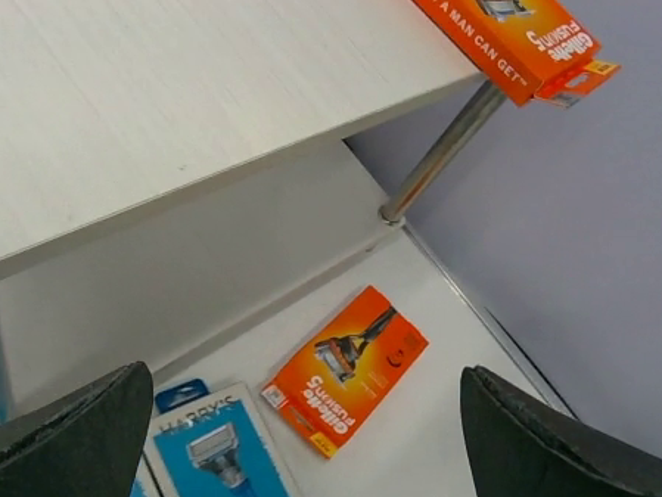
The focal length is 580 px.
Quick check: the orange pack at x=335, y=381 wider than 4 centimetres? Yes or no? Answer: Yes
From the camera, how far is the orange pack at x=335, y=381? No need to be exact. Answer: It's about 61 centimetres away.
